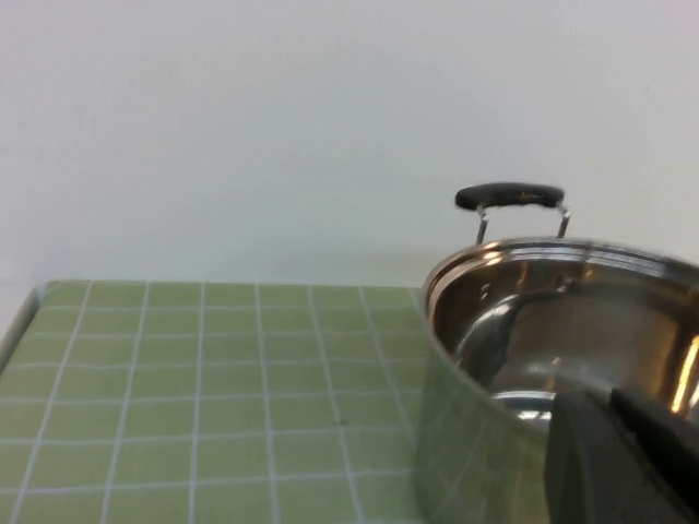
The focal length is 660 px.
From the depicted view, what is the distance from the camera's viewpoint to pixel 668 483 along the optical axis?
0.084 meters

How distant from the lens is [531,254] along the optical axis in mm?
441

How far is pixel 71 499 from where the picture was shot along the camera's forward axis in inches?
14.82

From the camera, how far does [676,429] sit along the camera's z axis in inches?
3.70

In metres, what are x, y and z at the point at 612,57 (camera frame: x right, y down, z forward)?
(0.225, -0.181, 0.562)

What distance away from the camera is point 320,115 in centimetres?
55.4

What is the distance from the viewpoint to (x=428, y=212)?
1.997ft

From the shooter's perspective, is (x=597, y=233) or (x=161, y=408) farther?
(x=597, y=233)

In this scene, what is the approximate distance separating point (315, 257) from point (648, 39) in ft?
1.118

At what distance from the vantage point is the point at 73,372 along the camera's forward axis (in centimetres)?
47.8

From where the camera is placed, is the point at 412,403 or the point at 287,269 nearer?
the point at 412,403

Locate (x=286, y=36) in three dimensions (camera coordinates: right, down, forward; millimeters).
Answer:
(-46, -185, 521)

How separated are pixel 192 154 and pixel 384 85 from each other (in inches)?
6.73

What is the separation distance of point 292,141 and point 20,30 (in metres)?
0.220

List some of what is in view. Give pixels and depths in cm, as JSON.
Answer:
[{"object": "pot", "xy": [524, 361], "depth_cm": 47.5}]

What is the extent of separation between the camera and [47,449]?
40.9 centimetres

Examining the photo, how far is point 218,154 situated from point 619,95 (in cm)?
35.0
